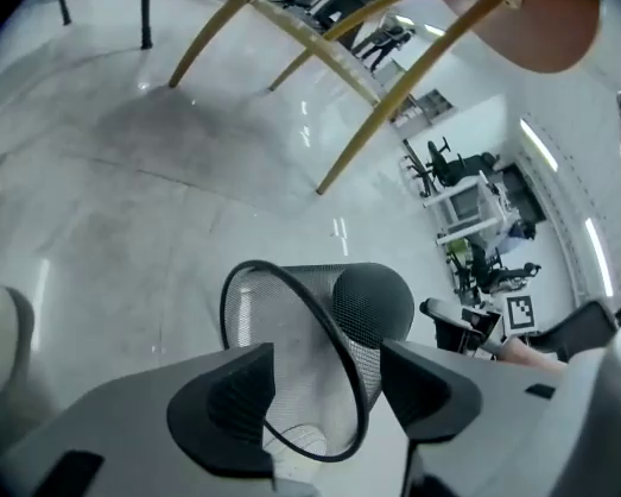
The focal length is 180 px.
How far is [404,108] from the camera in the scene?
281.6 cm

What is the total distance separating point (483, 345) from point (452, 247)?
8.862 feet

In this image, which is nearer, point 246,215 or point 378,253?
point 246,215

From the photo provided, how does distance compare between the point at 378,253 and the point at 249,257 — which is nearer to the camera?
the point at 249,257

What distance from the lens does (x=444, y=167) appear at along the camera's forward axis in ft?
5.350

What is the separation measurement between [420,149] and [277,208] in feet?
12.932

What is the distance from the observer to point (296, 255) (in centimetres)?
39.8

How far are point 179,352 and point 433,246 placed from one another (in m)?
1.887

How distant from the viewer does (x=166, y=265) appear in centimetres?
23.2

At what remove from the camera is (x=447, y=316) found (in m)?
0.216

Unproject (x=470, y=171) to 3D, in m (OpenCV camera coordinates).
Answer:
(1.907, -0.973, 1.602)

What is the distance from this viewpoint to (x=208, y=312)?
0.819ft

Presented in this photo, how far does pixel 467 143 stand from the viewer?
8.622ft

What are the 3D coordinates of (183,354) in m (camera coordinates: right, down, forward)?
(-0.183, 0.145, 0.203)

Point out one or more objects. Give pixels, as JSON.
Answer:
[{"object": "rim wire", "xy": [350, 370]}]

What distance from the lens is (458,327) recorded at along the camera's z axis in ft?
0.729

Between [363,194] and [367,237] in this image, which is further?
[363,194]

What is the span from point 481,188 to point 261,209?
211.1 centimetres
